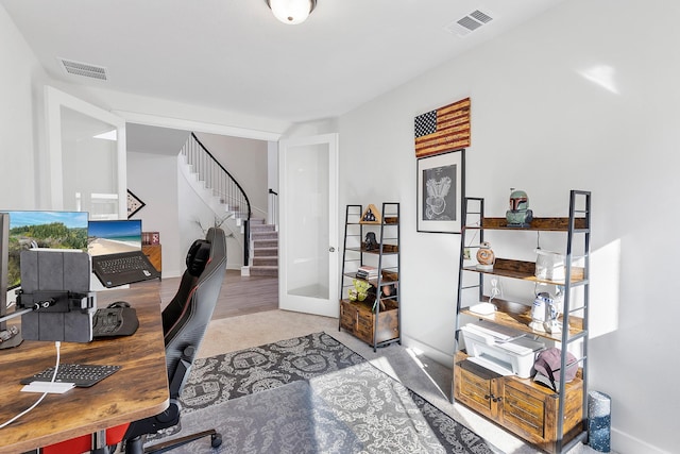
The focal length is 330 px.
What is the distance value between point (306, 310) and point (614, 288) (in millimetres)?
3073

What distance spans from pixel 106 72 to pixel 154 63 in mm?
528

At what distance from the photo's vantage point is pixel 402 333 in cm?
313

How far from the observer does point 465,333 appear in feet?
6.93

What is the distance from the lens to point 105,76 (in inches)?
112

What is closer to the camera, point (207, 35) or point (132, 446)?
point (132, 446)

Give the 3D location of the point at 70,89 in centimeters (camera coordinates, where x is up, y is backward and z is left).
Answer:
(123, -297, 242)

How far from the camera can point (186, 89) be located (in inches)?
124

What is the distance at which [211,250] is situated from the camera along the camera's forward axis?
145 cm

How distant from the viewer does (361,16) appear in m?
2.00

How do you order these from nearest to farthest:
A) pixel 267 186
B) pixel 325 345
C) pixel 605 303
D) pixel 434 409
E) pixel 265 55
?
1. pixel 605 303
2. pixel 434 409
3. pixel 265 55
4. pixel 325 345
5. pixel 267 186

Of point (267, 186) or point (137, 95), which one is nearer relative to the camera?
point (137, 95)

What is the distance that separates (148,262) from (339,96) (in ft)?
7.63

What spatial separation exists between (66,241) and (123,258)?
17.1 inches

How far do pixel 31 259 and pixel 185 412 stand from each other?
1.58 metres

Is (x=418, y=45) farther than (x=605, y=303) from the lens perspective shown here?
Yes

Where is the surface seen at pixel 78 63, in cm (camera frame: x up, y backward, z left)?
(129, -260, 206)

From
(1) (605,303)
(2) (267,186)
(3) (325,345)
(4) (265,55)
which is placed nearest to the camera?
(1) (605,303)

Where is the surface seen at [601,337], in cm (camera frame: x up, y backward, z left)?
(-59, -178, -141)

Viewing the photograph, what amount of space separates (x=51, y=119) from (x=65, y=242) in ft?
4.63

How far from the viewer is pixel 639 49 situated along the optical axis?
63.8 inches

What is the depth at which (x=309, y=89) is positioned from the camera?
3145 millimetres

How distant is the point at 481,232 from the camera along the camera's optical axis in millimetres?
2363
